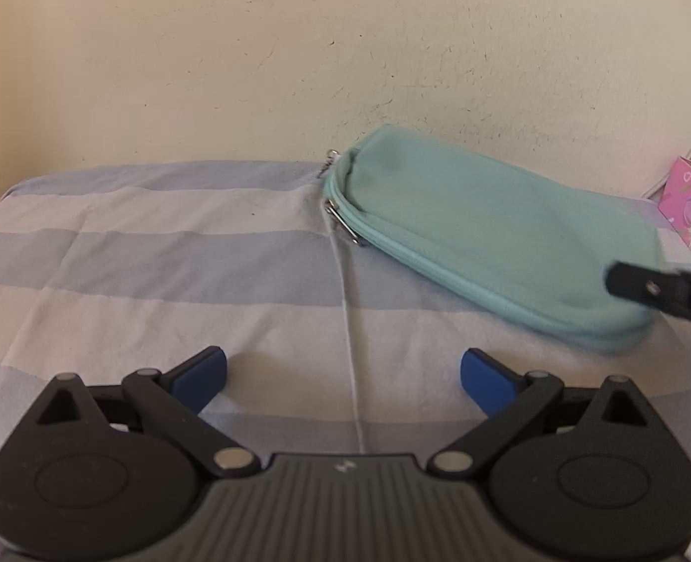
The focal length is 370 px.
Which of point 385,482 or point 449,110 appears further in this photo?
point 449,110

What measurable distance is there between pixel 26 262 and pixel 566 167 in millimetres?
468

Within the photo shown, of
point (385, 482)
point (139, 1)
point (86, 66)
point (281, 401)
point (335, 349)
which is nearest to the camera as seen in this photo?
point (385, 482)

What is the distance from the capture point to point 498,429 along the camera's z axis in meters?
0.070

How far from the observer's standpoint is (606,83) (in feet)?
0.810

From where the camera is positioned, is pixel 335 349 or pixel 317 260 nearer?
pixel 335 349

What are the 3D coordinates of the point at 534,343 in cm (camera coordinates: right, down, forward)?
(9.1, 3.1, 16.2)

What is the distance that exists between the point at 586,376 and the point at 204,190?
27.2cm

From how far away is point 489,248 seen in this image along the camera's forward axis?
0.635 ft

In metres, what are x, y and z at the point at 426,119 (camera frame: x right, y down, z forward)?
(0.068, -0.134, 0.285)

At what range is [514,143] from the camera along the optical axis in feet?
0.977

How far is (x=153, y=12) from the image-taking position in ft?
0.681

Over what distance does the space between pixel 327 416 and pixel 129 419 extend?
7.3cm

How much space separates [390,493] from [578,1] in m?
0.359

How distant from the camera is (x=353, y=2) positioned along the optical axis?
0.219m

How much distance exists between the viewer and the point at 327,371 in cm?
15.0

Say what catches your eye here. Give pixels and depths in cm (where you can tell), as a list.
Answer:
- black bar [681, 293]
- teal pouch [491, 238]
- wall [301, 43]: 24.0 cm
- striped sheet [152, 262]: 19.4 cm

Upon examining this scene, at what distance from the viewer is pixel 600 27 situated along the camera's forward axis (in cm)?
21.0
